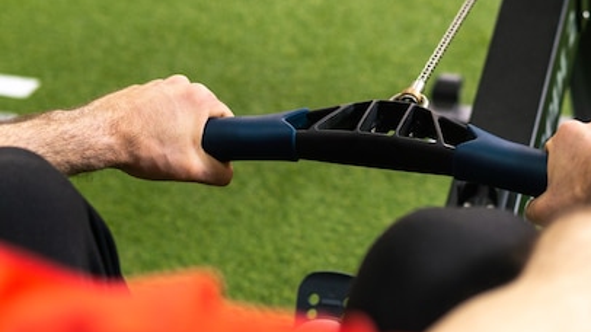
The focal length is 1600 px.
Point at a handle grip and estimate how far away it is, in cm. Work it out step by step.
Position in the image: (380, 144)
Endpoints: (205, 124), (546, 159)
Size in pixels = sqrt((546 - 205)^2 + (159 - 124)^2) = 343 px
Physical size ≈ 28.0 cm
Distance = focal length * physical size / size in pixels = 1600 * 28.0 / 343 = 130.6 cm
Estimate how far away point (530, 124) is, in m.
1.566
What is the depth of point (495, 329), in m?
0.935
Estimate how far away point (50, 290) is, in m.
0.883
